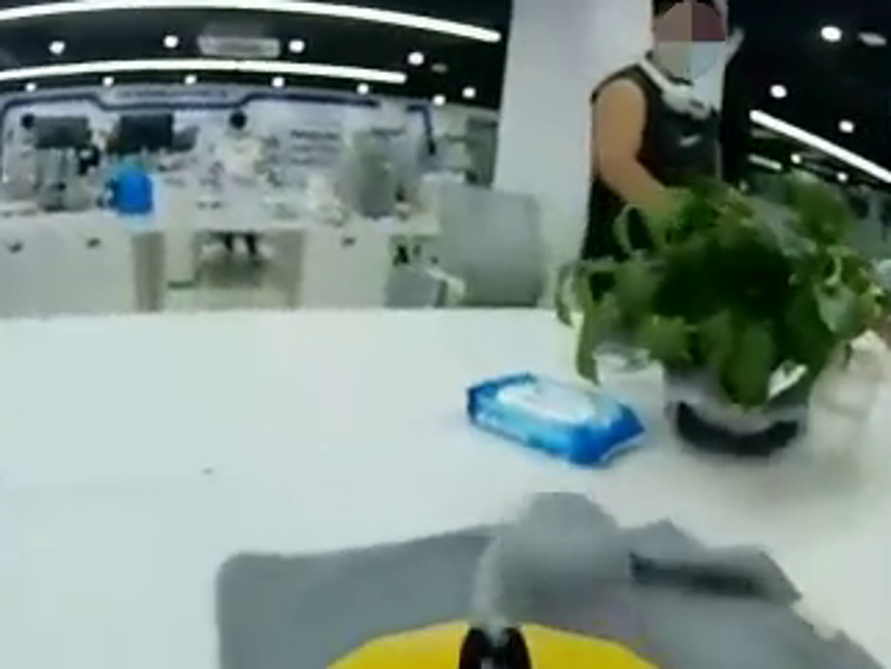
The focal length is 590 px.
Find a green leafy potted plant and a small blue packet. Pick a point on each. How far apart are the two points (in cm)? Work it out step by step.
Green leafy potted plant: at (745, 294), depth: about 54.5 cm
Small blue packet: at (579, 424), depth: about 57.3 cm
Offset across the image: about 21.3 cm
Depth offset = 57.3 - 54.5 = 2.8 cm
Total distance = sqrt(offset across the image^2 + depth offset^2) = sqrt(21.3^2 + 2.8^2) = 21.5 cm
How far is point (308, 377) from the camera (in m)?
0.713
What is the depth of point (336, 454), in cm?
53.1
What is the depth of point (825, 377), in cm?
59.8
